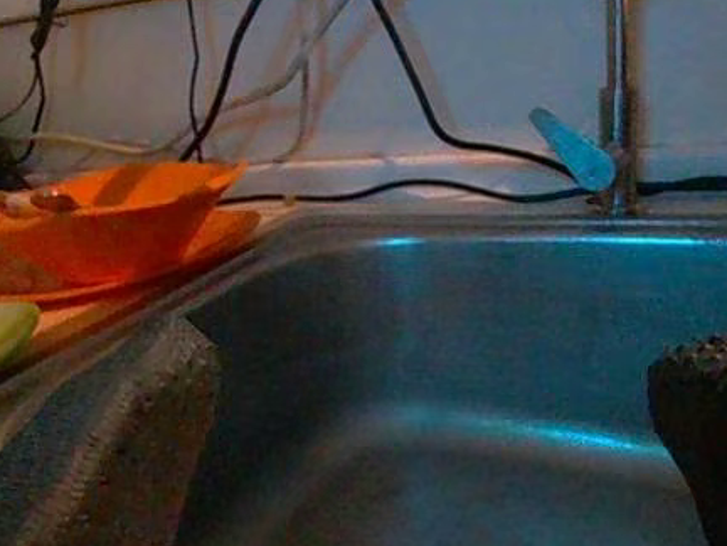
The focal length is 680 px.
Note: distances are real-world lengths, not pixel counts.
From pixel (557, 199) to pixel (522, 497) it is 22.3 centimeters.
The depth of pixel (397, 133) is 56.8 centimeters.
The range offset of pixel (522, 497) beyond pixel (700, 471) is 37.1 centimeters.
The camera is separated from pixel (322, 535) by 45.2 centimeters.
